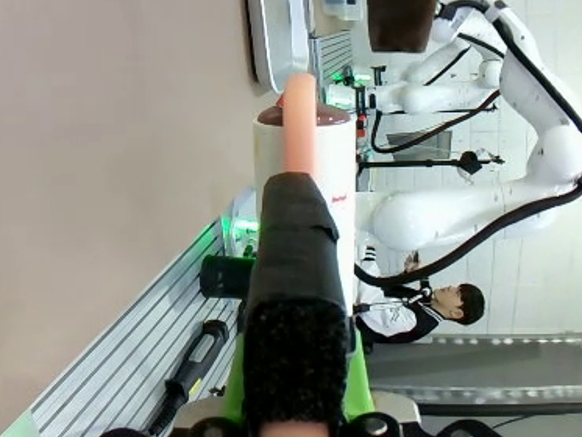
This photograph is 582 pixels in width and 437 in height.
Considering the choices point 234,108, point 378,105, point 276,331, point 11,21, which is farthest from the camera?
point 378,105

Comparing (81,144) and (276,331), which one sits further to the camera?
(81,144)

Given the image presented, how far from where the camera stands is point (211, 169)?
26.61 inches

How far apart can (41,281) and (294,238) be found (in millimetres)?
305

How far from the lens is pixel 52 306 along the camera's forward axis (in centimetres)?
38.3

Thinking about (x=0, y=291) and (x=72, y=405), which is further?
(x=72, y=405)

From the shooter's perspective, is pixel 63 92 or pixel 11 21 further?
pixel 63 92

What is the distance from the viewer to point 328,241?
12.5 centimetres

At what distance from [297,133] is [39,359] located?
0.284 m

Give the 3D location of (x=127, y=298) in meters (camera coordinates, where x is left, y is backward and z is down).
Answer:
(0.145, -0.487, 0.073)

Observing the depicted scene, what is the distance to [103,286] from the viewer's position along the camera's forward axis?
45.1 centimetres

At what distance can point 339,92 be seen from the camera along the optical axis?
2300mm

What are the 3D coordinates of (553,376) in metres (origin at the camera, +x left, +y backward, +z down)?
(-1.977, -3.855, 1.206)

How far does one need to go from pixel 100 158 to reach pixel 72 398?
32.8 centimetres

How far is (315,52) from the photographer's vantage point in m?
2.128

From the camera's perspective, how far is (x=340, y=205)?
0.734 feet

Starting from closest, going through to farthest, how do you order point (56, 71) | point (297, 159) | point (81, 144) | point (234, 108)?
point (297, 159)
point (56, 71)
point (81, 144)
point (234, 108)

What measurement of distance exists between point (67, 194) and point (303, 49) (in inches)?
29.05

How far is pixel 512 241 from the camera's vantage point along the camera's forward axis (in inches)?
157.99

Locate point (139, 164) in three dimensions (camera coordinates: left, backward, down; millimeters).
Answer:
(138, -502, -48)

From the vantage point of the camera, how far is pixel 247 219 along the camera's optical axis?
3.651 feet

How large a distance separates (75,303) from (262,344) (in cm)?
35.4

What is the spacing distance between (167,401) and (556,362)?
3973mm
